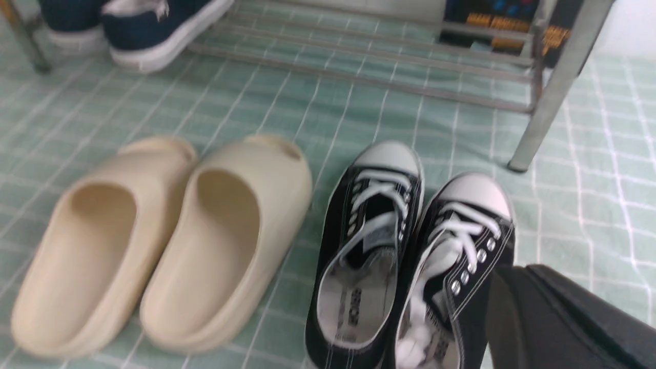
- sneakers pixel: (369,246)
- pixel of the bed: Not in the image
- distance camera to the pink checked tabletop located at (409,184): Can't see any pink checked tabletop
